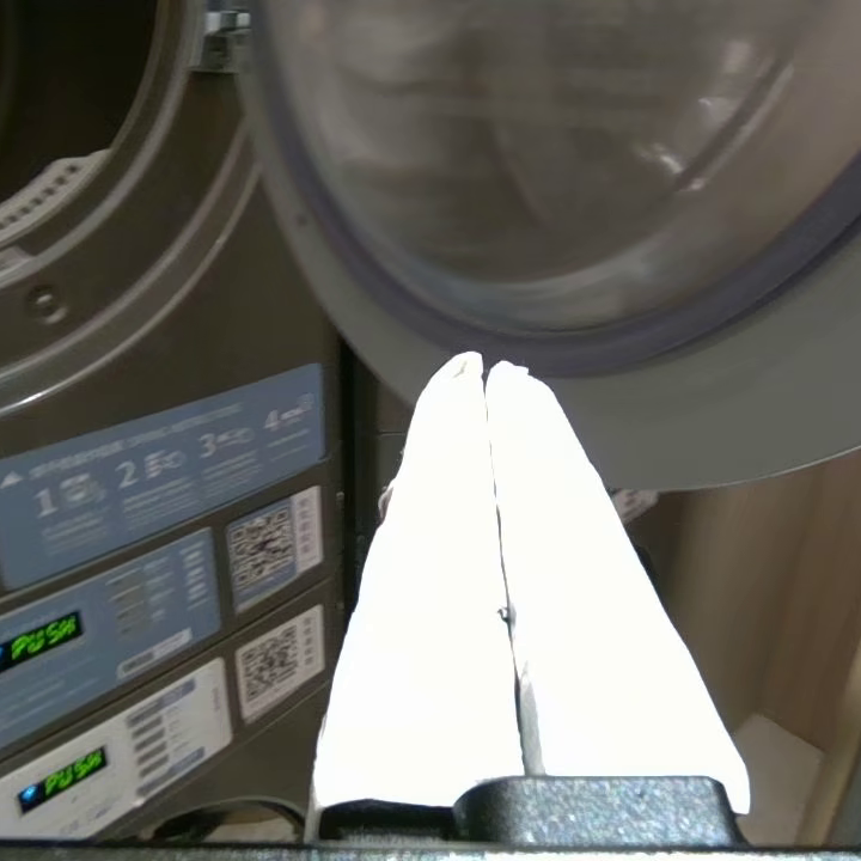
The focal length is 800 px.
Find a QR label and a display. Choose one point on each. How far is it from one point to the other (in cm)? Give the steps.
QR label: at (281, 659), depth ≈ 76.6 cm
Display: at (57, 631), depth ≈ 56.5 cm
Difference across the image ≈ 14.6 cm
Depth difference = 76.6 - 56.5 = 20.1 cm
Total distance = √(difference across the image² + depth difference²) = √(14.6² + 20.1²) = 24.8 cm
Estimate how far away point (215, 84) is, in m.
0.542
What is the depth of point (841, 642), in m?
1.726
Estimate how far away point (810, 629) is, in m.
1.758
